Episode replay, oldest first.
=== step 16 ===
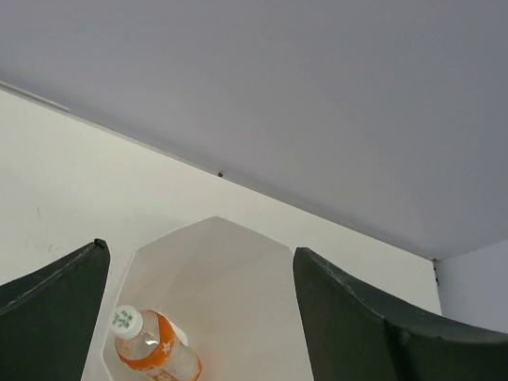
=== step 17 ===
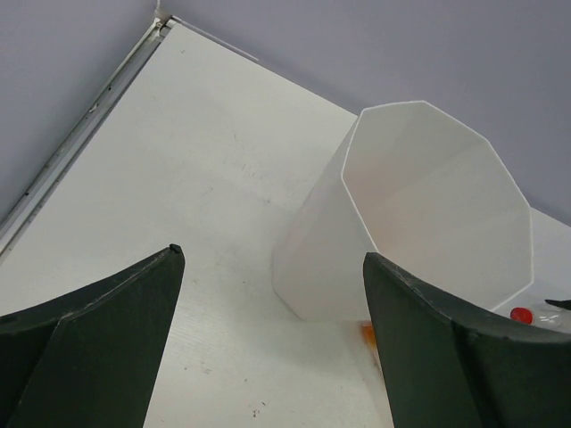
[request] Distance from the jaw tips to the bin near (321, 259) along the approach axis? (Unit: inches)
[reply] 4.4
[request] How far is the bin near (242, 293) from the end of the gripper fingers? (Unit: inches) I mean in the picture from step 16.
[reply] 11.7
